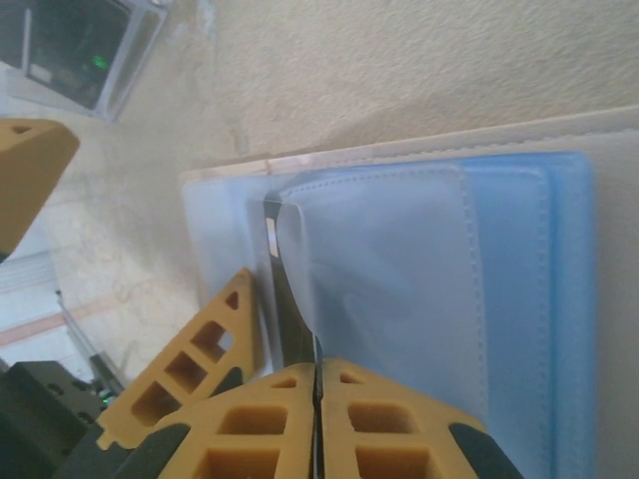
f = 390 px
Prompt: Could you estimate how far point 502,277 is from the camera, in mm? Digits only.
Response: 78

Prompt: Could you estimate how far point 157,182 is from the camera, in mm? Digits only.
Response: 203

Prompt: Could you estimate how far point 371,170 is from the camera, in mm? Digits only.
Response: 95

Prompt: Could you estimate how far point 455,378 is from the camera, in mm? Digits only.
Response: 91

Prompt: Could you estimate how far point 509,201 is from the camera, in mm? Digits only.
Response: 73

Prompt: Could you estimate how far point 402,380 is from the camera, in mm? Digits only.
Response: 103

